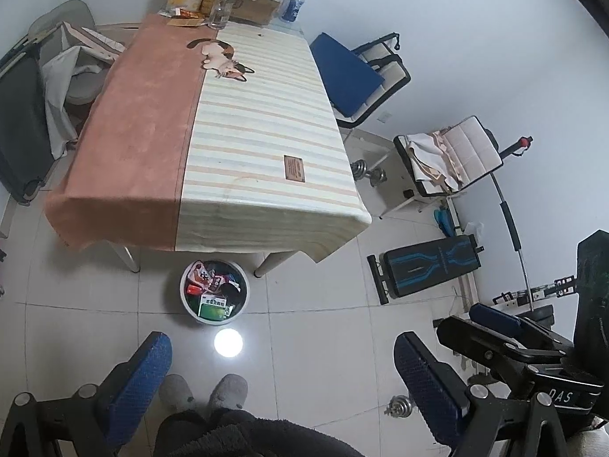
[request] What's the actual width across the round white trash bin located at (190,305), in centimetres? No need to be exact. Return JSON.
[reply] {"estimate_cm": 25}
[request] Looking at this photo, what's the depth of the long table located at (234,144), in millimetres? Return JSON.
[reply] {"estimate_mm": 590}
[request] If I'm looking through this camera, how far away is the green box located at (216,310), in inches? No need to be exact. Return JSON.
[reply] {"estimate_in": 35}
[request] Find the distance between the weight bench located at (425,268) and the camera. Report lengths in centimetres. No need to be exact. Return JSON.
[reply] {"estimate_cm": 160}
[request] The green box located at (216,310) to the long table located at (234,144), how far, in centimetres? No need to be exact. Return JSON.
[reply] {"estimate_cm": 55}
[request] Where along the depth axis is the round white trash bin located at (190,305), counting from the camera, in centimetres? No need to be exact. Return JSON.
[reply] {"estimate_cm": 88}
